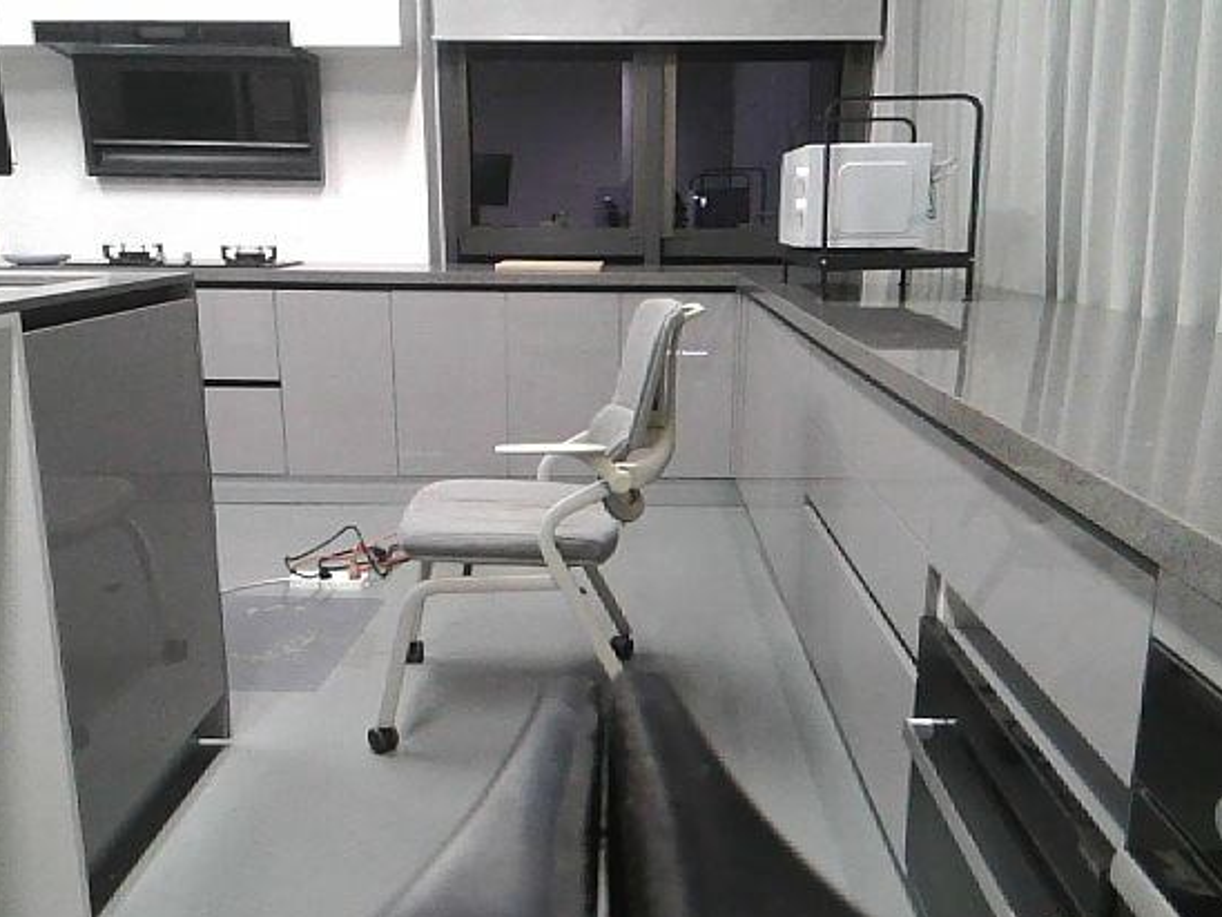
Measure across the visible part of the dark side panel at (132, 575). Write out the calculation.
Real span ≈ 88.6 cm
Opposite edges: (107, 305), (156, 831)
Apparent span = √((156 - 107)² + (831 - 305)²) = 528 px
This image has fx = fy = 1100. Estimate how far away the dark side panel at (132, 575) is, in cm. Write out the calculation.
Distance from the camera = focal length · real span / apparent span = 1100 · 88.6 / 528 = 184.6 cm
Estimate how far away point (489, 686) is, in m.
2.47
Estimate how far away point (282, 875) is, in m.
1.77
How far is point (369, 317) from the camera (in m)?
3.93
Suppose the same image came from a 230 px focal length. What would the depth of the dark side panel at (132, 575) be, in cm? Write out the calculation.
Distance from the camera = focal length · real span / apparent span = 230 · 88.6 / 528 = 38.6 cm
